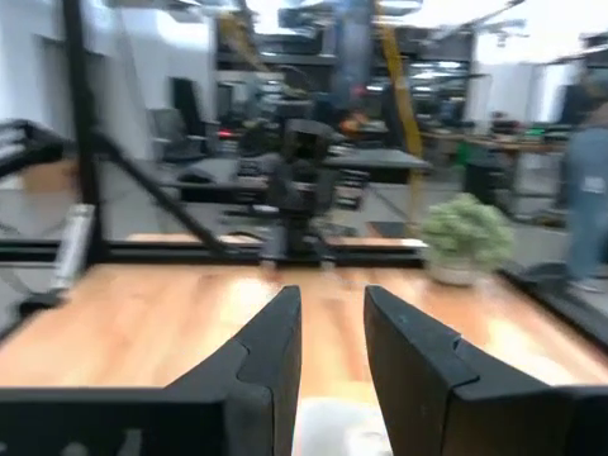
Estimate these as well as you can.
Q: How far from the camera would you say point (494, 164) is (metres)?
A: 4.65 meters
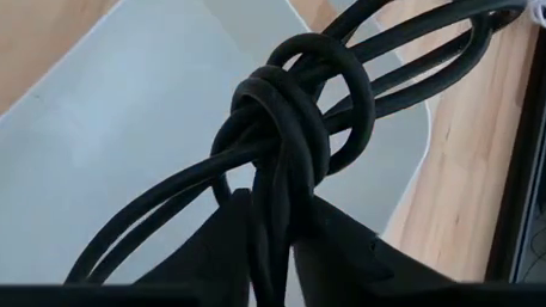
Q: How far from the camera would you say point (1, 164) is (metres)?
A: 0.15 meters
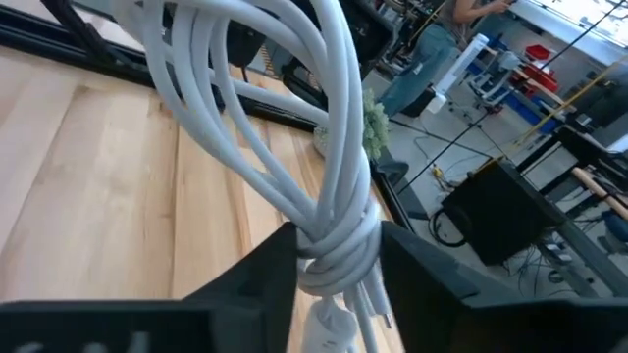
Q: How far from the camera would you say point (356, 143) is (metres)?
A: 0.09 meters
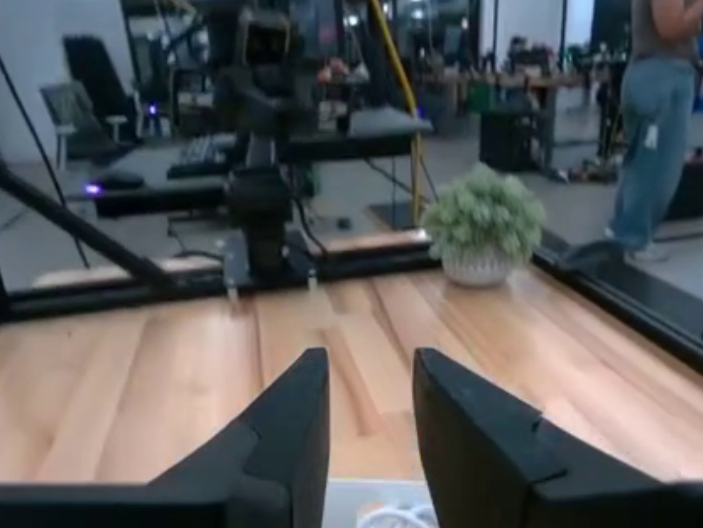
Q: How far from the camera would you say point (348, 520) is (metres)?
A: 0.28 meters
